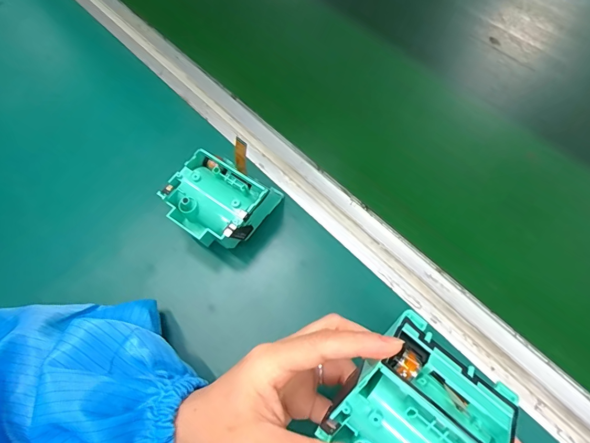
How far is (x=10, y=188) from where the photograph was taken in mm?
950

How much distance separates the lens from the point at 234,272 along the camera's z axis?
351mm

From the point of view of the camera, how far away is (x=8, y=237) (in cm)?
103.7

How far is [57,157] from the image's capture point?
3.112 ft

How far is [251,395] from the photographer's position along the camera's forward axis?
20.7cm

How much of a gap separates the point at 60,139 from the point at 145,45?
580mm

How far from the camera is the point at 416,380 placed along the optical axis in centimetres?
20.2

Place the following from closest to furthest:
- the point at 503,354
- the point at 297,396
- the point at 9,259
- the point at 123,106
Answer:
the point at 297,396 < the point at 503,354 < the point at 123,106 < the point at 9,259

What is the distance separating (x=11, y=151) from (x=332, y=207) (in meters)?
0.846

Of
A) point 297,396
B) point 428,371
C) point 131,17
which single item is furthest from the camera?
point 131,17

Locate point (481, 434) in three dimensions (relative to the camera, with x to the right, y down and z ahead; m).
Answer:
(0.093, 0.106, 0.197)

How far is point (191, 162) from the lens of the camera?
339 millimetres

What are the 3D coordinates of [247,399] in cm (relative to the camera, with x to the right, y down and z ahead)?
(-2.5, 9.2, 20.7)

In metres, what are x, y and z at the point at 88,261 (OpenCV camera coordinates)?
(-0.611, 0.119, 1.192)

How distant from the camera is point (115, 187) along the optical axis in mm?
1097

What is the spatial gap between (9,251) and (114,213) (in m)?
0.276

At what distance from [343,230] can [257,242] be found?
7.7 centimetres

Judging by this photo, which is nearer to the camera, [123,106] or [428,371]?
[428,371]

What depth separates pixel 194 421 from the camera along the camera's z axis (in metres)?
0.214

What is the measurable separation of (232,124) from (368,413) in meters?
0.307

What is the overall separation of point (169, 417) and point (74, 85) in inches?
32.15

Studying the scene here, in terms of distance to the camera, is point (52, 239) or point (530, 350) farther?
point (52, 239)

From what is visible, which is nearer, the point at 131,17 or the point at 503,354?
the point at 503,354
